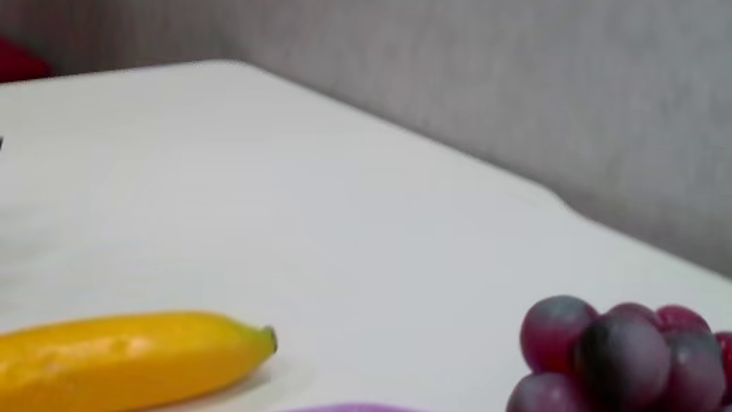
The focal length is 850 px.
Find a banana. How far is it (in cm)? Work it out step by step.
Position in the image: (74, 371)
Opposite edges: (119, 316), (142, 408)
Size in the image = √((142 − 119)² + (408 − 316)²) = 95 px
Physical size ≈ 3.9 cm
Distance from the camera = focal length × physical size / size in the image = 850 × 3.9 / 95 = 34.9 cm
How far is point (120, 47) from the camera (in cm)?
110.2
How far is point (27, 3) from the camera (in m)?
1.245
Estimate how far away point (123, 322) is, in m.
0.357
